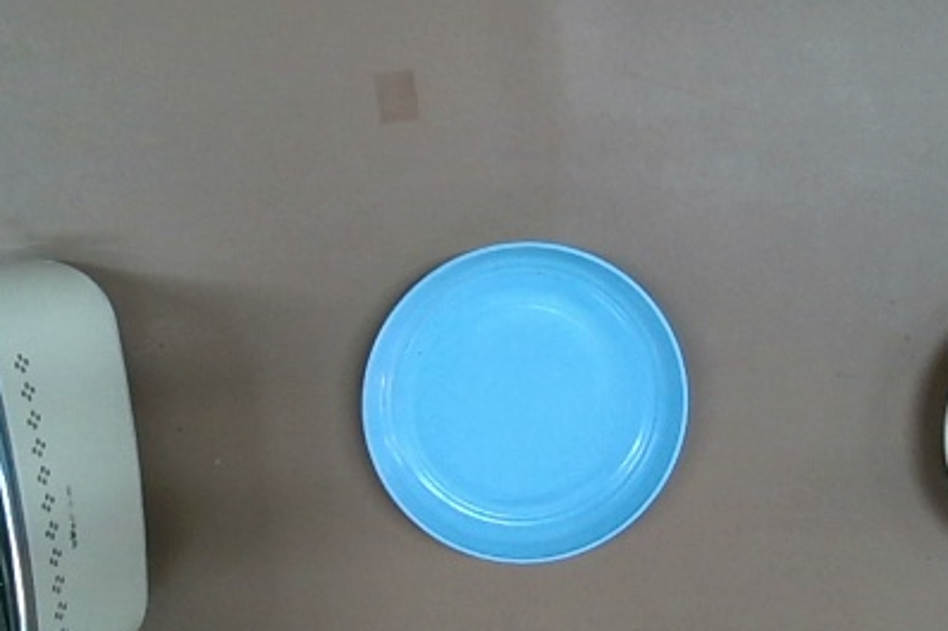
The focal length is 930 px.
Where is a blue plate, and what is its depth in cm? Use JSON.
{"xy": [524, 381], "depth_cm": 57.9}
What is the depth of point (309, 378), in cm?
57.6
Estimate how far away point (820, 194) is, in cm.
58.4
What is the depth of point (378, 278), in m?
0.572
